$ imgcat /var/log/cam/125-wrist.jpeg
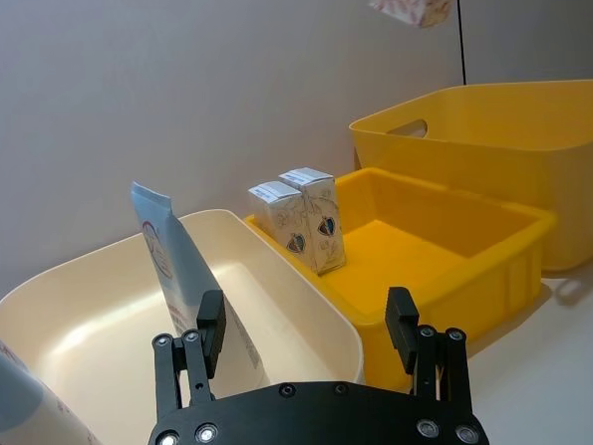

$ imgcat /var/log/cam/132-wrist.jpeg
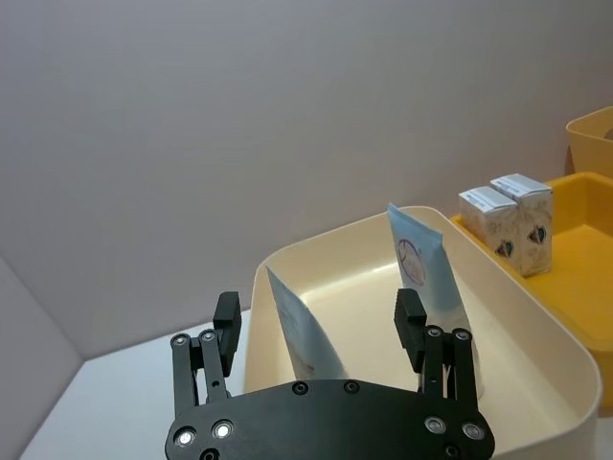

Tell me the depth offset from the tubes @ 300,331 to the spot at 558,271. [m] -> ~0.174m
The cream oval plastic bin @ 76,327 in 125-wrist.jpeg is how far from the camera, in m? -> ~0.429m
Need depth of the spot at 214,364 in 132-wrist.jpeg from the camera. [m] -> ~0.147m
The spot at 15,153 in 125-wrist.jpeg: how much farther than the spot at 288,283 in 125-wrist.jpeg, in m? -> ~0.069m
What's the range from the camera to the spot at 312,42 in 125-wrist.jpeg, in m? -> ~0.472m
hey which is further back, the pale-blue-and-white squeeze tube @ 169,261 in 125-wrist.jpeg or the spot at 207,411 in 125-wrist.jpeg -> The pale-blue-and-white squeeze tube @ 169,261 in 125-wrist.jpeg
